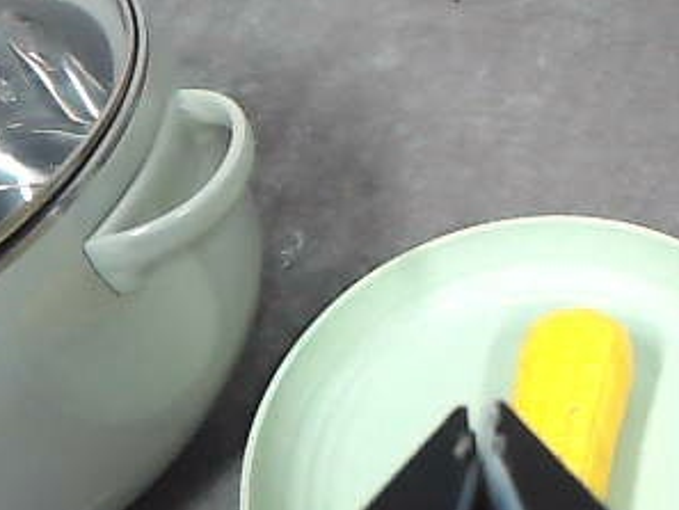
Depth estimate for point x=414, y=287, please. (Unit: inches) Roughly 16.4 in from the viewpoint.
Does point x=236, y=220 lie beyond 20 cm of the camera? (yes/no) yes
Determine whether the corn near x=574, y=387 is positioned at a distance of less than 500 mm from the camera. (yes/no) yes
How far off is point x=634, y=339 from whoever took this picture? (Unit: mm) Somewhere near 384 mm.
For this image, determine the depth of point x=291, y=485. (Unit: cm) 37.8 cm from the camera.
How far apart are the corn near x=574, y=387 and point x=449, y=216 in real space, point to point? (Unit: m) 0.142 m
